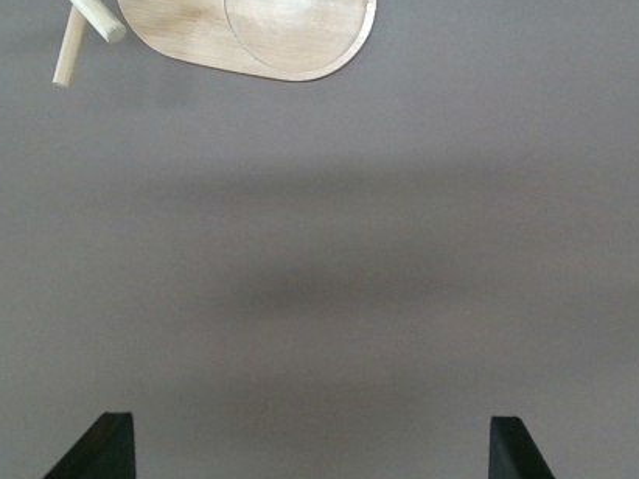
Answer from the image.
Compute the depth of the surface at (154, 274) in camera coordinates.
=> In camera coordinates, the surface at (154, 274) has a depth of 22.7 inches.
Please report the distance between the lens and the surface at (69, 64).
=> The depth at the surface at (69, 64) is 14.6 inches.
Estimate the distance between the camera and the surface at (509, 125).
=> Seen from the camera, the surface at (509, 125) lies at a depth of 20.6 inches.
